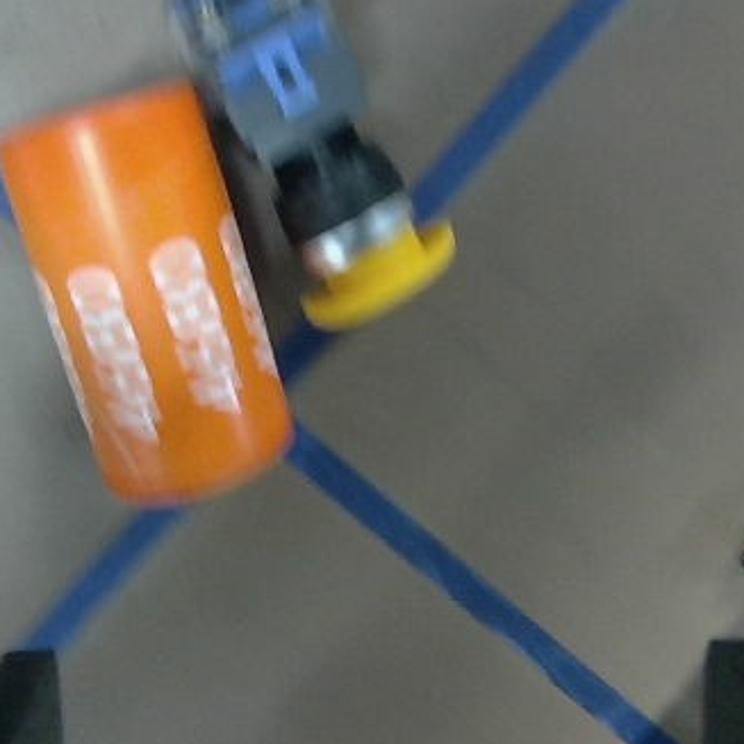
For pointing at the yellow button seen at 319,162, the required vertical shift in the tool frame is up.
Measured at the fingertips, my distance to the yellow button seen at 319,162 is 11.2 centimetres.
